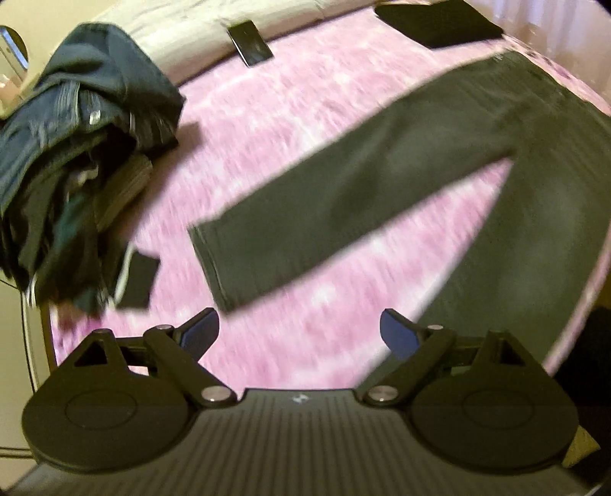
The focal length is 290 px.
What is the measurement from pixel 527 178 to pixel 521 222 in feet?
0.296

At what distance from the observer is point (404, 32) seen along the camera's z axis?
59.1 centimetres

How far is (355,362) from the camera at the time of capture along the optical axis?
0.295m

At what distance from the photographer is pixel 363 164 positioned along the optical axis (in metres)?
0.398

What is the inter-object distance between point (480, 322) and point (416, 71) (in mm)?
533

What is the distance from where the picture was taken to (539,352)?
9.39 inches

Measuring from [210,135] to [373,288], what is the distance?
408 mm

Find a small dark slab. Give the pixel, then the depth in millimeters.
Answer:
[250,41], 597 millimeters

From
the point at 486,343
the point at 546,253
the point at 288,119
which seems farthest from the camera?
the point at 288,119

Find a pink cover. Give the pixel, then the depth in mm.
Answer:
(305, 114), 477 mm

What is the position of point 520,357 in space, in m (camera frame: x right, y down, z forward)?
(0.069, 0.034, 0.067)

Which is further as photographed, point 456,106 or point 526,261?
point 456,106

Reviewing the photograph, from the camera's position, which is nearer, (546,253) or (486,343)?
(486,343)

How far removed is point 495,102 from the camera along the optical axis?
0.408 m

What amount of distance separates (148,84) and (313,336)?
0.450 metres

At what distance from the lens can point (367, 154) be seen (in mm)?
405

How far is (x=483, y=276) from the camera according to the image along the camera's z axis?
29.3 cm

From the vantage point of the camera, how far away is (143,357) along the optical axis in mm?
83

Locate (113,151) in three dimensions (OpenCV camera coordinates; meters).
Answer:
(-0.296, -0.155, 0.353)
